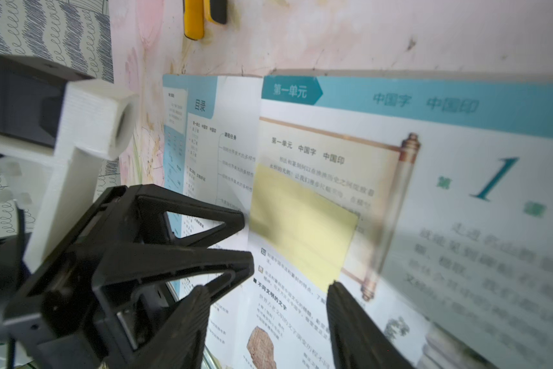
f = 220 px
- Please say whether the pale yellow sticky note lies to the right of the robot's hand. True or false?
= True.
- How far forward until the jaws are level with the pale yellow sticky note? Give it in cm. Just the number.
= 4.3
